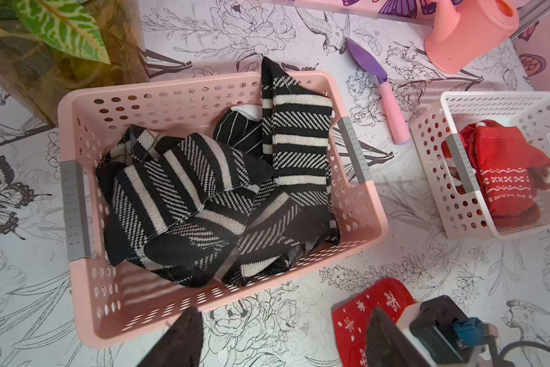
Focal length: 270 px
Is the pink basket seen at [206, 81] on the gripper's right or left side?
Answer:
left
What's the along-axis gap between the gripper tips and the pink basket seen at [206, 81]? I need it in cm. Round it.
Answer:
24
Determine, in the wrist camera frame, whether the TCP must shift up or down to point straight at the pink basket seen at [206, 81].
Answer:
up
